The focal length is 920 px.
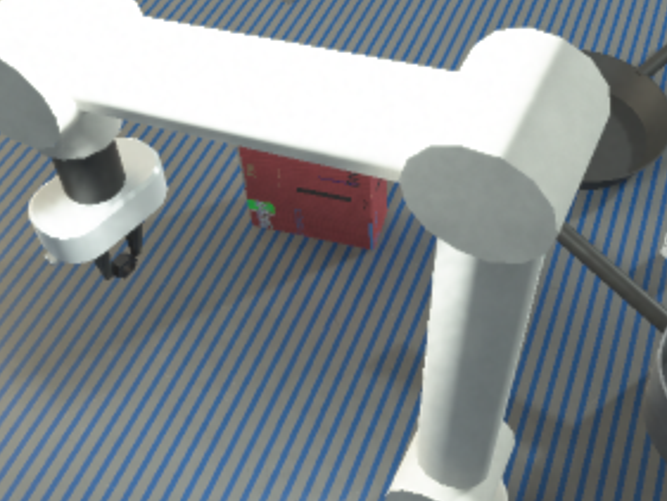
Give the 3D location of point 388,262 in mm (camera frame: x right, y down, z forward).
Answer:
(64, 13, 1092)

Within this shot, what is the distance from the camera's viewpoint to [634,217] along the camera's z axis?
110.4cm

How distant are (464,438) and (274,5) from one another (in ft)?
2.884

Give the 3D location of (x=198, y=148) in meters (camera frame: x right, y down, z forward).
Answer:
(-0.175, -0.134, 1.222)

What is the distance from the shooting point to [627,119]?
1194 mm

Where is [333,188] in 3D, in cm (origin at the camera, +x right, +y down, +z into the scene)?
(0.0, -6.9, 103.2)

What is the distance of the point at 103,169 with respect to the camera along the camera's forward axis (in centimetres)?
68.2

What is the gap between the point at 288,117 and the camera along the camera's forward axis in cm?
49.7

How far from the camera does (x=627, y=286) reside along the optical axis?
0.924 meters

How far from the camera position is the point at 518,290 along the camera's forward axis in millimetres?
536

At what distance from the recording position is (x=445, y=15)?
1351mm

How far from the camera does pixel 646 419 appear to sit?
93.9cm

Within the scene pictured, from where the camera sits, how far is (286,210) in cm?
109.2
